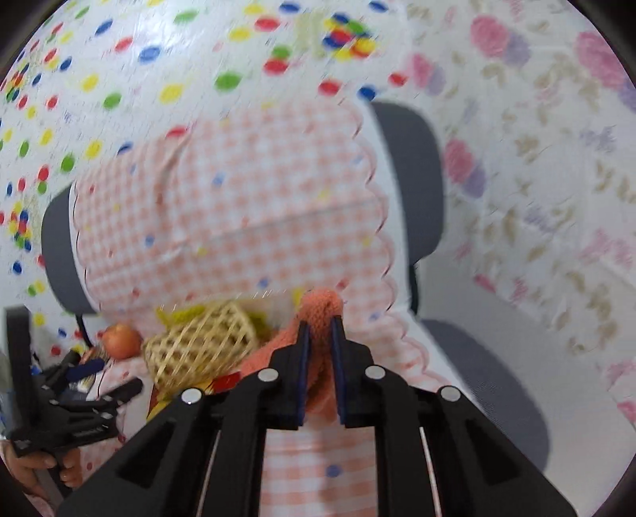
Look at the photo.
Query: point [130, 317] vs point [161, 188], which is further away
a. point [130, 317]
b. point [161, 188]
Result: a.
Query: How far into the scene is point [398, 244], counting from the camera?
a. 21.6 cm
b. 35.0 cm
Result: b.
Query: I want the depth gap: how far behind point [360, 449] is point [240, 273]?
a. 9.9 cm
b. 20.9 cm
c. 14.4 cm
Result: c.
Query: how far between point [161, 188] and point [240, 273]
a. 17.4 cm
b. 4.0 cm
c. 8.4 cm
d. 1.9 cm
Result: a.
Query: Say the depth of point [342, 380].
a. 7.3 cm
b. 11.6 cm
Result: a.
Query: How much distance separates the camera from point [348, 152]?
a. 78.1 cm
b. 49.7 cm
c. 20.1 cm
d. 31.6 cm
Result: d.
